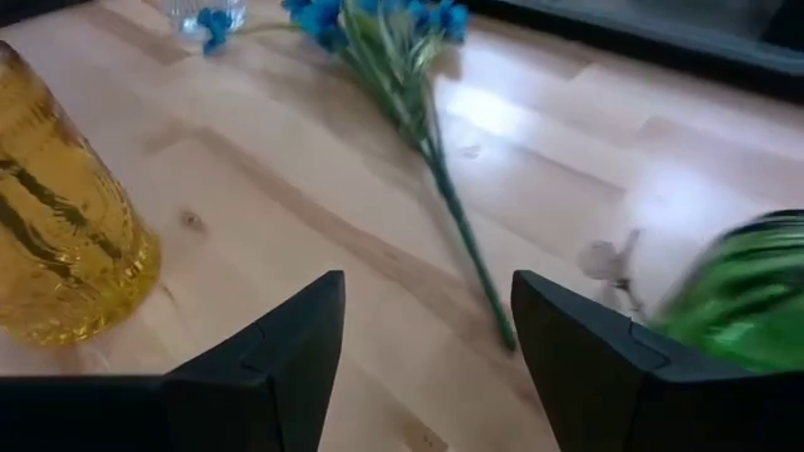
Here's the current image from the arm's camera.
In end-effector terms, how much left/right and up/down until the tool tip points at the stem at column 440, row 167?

It needs 1 centimeter right and 1 centimeter up.

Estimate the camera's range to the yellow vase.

It's 14 centimeters away.

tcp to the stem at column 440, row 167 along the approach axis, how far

11 centimeters.

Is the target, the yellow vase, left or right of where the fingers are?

Should be left.

